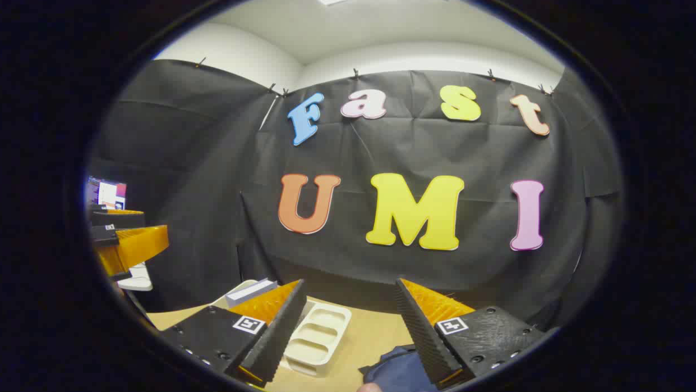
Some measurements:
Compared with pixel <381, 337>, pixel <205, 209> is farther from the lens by 35 cm.
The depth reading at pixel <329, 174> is 91 cm.
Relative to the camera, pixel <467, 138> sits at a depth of 67 cm.
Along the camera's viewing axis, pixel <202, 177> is 77 cm out.
